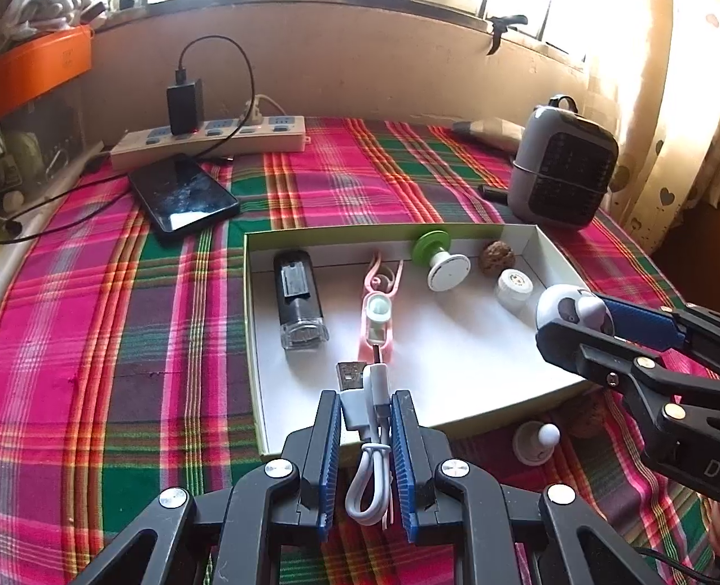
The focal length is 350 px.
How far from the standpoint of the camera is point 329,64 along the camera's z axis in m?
0.466

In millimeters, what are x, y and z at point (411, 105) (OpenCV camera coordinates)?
(88, -328, 542)

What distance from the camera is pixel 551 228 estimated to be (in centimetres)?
34.8

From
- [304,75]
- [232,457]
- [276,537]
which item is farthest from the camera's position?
[304,75]

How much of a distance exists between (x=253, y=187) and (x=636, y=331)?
329 millimetres

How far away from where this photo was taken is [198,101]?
346 millimetres

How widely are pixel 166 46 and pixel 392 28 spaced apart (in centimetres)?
35.1

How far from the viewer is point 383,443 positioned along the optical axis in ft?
0.366

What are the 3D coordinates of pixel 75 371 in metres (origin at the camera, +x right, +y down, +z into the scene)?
(-0.181, 0.047, 0.162)

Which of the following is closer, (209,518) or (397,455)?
(209,518)

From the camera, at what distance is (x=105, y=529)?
0.348ft

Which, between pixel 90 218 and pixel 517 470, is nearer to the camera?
pixel 517 470

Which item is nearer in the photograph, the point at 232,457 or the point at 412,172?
the point at 232,457

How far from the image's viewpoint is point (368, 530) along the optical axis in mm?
133

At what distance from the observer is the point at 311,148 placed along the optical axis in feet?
1.332

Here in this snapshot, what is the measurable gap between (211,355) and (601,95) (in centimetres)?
67.3

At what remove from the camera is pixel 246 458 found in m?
0.150

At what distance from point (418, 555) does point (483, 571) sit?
11.0 cm

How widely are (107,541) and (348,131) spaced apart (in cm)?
52.0

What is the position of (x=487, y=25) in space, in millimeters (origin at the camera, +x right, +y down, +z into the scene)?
(218, -471, 445)

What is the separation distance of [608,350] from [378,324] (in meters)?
0.120

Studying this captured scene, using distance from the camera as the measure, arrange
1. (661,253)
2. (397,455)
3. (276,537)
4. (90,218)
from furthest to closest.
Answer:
1. (661,253)
2. (90,218)
3. (397,455)
4. (276,537)

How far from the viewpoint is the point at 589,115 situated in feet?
1.503
